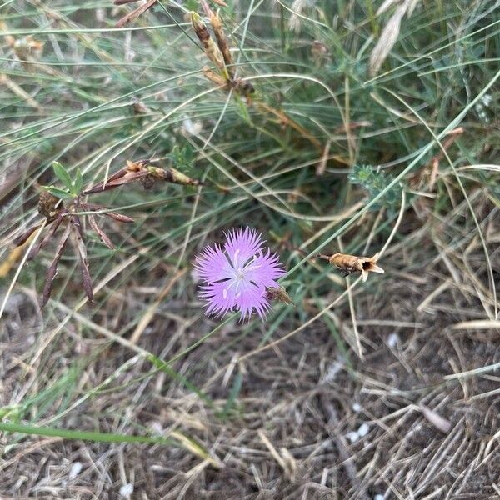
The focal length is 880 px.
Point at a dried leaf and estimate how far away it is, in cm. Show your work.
Pixel: (54, 266)
Opposite edges: (42, 307), (68, 223)
Span in the image = sqrt((68 - 42)^2 + (307 - 223)^2) = 88 px
Physical span ≈ 3.0 cm
Depth = focal length * physical span / span in the image = 880 * 3.0 / 88 = 30.0 cm
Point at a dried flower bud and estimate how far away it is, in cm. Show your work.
Pixel: (207, 42)
Opposite edges: (191, 12), (224, 72)
Span in the image = sqrt((224 - 191)^2 + (72 - 12)^2) = 68 px
Physical span ≈ 2.4 cm
Depth = focal length * physical span / span in the image = 880 * 2.4 / 68 = 31.1 cm
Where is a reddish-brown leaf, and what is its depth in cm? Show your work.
Pixel: (82, 257)
Opposite edges: (74, 215), (91, 302)
Span in the image = sqrt((91 - 74)^2 + (302 - 215)^2) = 89 px
Physical span ≈ 3.0 cm
Depth = focal length * physical span / span in the image = 880 * 3.0 / 89 = 29.7 cm
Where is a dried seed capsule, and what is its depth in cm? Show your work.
Pixel: (221, 38)
Opposite edges: (212, 12), (232, 76)
Span in the image = sqrt((232 - 212)^2 + (76 - 12)^2) = 67 px
Physical span ≈ 2.4 cm
Depth = focal length * physical span / span in the image = 880 * 2.4 / 67 = 31.5 cm
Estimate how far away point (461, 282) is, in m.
0.37
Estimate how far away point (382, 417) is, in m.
0.35
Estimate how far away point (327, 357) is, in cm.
37.8
